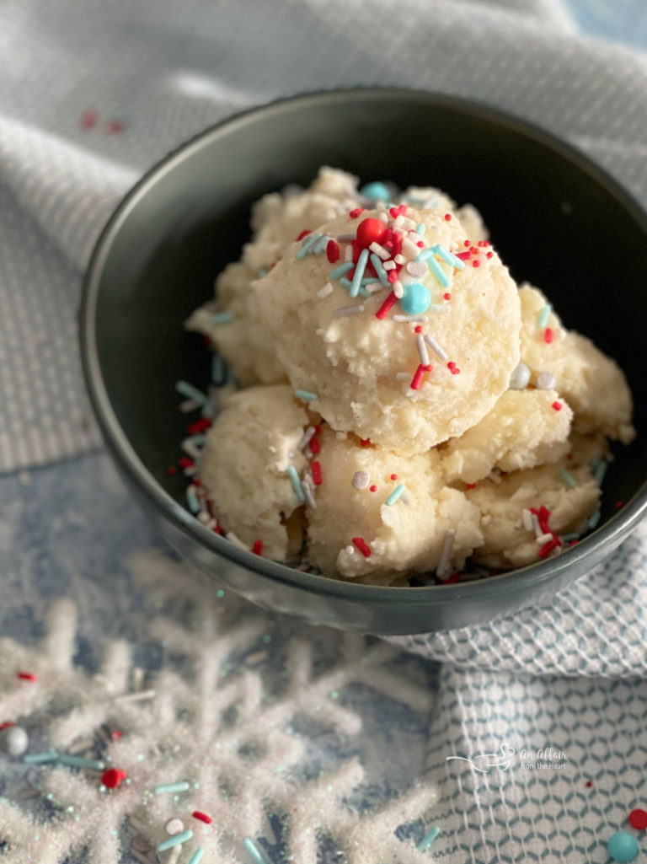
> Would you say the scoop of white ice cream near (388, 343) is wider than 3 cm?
yes
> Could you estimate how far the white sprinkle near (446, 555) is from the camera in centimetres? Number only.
30.0
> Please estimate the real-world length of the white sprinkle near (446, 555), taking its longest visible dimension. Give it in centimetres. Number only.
1.1
